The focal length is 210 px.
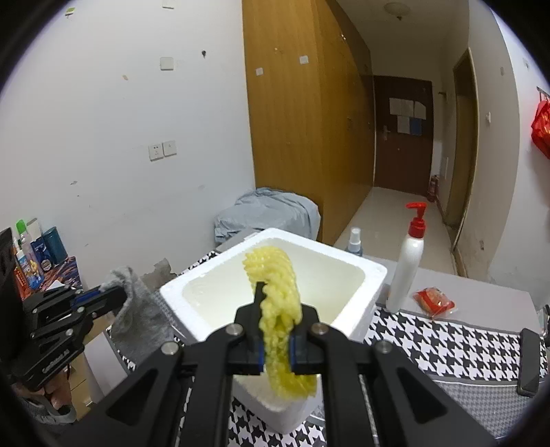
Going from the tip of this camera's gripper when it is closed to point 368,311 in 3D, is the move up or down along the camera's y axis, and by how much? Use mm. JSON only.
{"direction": "down", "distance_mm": 36}

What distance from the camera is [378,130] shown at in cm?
300.5

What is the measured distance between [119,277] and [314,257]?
211 millimetres

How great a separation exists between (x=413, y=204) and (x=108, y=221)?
45.93 inches

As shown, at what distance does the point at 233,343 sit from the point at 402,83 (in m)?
3.999

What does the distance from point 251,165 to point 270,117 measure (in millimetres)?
425

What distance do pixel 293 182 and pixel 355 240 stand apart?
4.038 feet

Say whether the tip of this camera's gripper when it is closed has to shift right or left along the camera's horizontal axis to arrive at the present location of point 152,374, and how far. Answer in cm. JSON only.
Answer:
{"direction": "left", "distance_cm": 4.1}

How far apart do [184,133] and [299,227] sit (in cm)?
93.3

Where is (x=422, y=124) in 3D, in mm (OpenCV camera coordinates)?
(2430, -1800, 2489)

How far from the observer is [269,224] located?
1.235m

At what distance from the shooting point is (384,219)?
7.679 ft

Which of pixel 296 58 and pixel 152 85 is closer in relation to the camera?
pixel 152 85

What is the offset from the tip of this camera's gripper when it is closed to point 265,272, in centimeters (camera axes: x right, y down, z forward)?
(-0.6, -1.6, -1.5)

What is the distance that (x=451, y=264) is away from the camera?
57.23 inches

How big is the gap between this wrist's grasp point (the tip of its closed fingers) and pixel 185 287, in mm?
121

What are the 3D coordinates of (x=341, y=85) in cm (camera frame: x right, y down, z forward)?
(54.9, -123.6, 137.3)

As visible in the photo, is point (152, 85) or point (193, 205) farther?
point (193, 205)

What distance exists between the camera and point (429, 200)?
9.229ft

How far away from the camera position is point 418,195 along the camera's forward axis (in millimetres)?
3069

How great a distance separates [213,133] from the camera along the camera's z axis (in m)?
1.228

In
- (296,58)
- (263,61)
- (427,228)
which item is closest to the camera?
(296,58)

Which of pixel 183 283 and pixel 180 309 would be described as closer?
pixel 180 309

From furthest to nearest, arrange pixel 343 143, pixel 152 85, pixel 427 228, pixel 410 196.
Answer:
pixel 410 196
pixel 427 228
pixel 343 143
pixel 152 85

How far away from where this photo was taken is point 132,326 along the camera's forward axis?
165mm

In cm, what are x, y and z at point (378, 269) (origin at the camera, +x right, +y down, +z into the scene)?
(10.8, 3.7, 20.1)

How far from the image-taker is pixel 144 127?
32.82 inches
